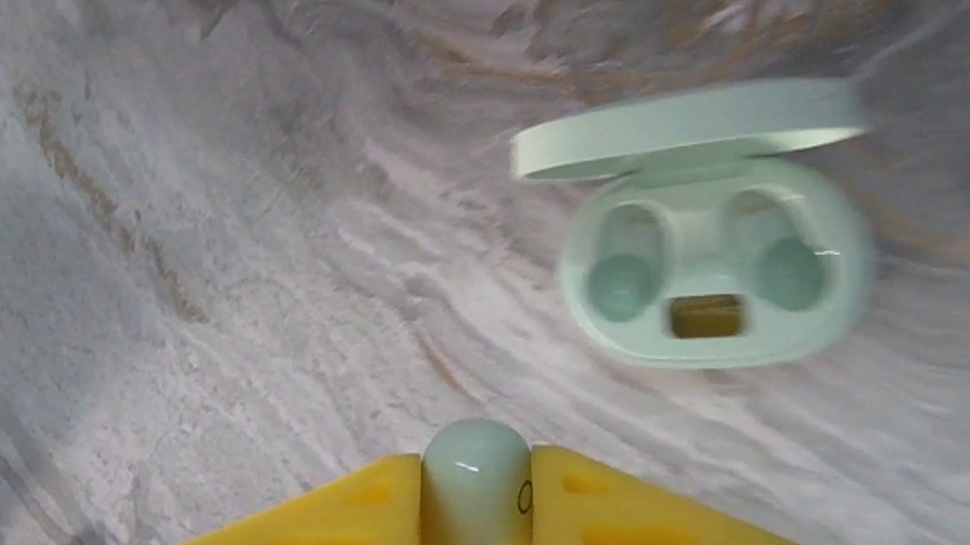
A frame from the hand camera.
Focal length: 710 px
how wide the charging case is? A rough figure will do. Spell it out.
Six centimetres
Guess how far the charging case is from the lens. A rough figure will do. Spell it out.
Fourteen centimetres
